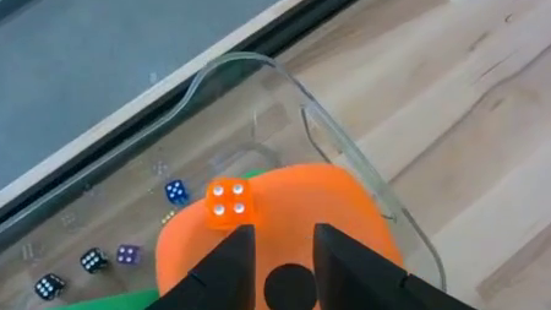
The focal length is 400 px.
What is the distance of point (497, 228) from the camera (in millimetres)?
294

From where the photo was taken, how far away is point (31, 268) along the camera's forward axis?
0.28 meters

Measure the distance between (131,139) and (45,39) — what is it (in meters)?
1.25

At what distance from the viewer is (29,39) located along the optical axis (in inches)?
51.06

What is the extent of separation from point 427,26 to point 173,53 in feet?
3.53

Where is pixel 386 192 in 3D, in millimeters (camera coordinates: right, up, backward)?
(82, -29, -301)

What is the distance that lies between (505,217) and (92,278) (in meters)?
0.30

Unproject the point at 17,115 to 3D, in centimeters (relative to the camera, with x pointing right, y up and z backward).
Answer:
(-82.5, 12.6, -121.3)

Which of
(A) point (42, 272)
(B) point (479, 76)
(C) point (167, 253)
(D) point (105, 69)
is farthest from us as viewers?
(D) point (105, 69)

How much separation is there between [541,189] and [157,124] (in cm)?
29.4

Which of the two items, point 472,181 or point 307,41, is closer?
point 472,181

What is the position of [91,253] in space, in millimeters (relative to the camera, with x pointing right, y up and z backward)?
(-134, -71, -277)

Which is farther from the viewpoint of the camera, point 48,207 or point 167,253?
point 48,207

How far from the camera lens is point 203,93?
316mm

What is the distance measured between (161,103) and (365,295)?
0.27 m

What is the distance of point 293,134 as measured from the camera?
0.31 metres

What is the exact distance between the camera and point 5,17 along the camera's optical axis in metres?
1.32

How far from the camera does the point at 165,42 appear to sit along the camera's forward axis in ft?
4.26

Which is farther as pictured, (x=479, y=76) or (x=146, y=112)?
(x=479, y=76)

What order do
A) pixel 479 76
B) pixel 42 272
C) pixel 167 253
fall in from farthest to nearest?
pixel 479 76 > pixel 42 272 > pixel 167 253

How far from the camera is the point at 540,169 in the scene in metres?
0.31

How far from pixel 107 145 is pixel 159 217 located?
7.0 centimetres

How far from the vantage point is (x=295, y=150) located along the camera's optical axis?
1.017 feet
